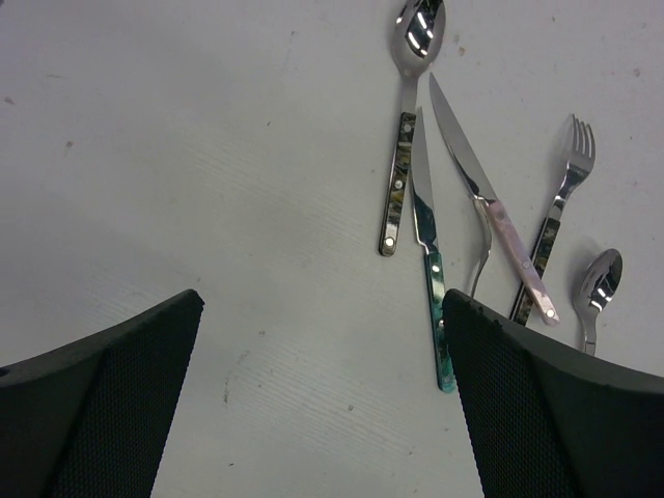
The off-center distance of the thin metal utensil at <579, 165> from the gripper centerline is 9 inches to the right.
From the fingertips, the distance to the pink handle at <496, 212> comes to 9 inches.
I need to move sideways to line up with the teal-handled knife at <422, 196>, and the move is 3 inches to the right.
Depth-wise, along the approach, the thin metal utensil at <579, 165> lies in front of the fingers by 8 inches.
